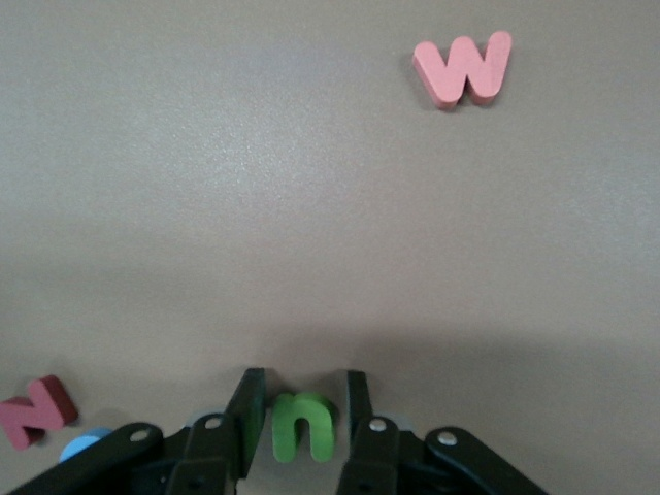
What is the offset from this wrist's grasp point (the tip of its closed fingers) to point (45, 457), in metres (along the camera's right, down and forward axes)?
(-0.109, 0.027, 0.002)

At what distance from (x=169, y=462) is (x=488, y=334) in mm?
117

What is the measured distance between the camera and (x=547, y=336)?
0.153 metres

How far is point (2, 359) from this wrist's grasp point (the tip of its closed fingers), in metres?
0.129

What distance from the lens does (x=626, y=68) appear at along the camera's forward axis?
0.152 meters

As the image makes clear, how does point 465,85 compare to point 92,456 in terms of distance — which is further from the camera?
point 465,85

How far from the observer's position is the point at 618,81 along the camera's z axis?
0.152 meters

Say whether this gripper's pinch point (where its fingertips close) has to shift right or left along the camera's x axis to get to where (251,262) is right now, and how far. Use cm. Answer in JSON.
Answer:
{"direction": "left", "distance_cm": 2.2}

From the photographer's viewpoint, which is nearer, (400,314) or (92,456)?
(92,456)

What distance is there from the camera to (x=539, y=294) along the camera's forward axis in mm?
153

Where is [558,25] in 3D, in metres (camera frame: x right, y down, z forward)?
(0.088, -0.087, 0.153)

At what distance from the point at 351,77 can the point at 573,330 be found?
131mm

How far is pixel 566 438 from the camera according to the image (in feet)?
0.499

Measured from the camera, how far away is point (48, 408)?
0.157 m

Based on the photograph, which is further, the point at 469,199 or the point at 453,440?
the point at 469,199

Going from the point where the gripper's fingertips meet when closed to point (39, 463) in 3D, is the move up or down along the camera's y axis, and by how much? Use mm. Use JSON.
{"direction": "down", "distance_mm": 30}

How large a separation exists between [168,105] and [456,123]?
117mm

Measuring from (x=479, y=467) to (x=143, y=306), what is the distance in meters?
0.135

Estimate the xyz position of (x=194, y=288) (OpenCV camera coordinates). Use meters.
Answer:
(-0.056, 0.016, 0.162)

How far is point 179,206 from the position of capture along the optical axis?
16.2cm

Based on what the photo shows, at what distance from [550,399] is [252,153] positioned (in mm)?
152

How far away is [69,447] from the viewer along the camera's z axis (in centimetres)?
15.9

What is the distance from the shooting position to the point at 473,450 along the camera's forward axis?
104 mm

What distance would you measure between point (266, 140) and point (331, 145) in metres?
0.026

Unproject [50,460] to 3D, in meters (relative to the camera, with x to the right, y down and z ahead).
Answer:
(-0.118, 0.088, 0.165)
